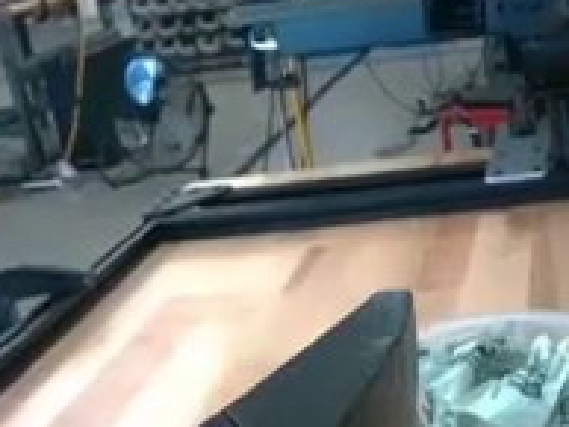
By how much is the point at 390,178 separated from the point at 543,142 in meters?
0.104

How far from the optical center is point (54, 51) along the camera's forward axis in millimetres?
3447

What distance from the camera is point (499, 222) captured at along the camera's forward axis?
0.531m

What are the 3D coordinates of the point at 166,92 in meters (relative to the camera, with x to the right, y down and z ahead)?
(-0.395, -0.430, 3.510)

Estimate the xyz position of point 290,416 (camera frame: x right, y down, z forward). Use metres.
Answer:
(0.001, 0.016, 0.076)

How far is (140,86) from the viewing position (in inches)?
133.23

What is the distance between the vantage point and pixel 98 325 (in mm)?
533

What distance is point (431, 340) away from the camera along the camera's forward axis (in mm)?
289

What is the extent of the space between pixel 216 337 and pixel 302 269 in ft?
0.233

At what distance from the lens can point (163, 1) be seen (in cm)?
354.8

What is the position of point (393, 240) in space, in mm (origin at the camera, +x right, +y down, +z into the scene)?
(63, 15, 542)

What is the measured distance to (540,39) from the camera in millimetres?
559

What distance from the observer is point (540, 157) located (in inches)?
23.24

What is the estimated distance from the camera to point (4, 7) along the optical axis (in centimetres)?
356.0
